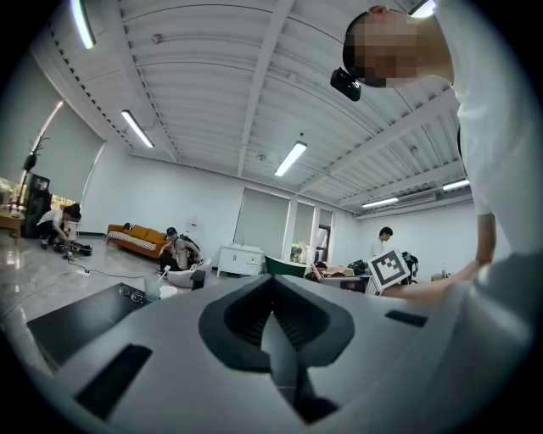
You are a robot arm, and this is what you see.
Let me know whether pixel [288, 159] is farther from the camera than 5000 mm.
No.
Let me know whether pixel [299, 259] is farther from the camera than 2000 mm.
Yes.
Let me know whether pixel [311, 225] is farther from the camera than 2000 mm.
Yes.
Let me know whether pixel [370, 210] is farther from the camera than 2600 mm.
Yes.
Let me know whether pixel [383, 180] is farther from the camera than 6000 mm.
No.
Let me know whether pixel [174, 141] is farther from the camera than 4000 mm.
No.
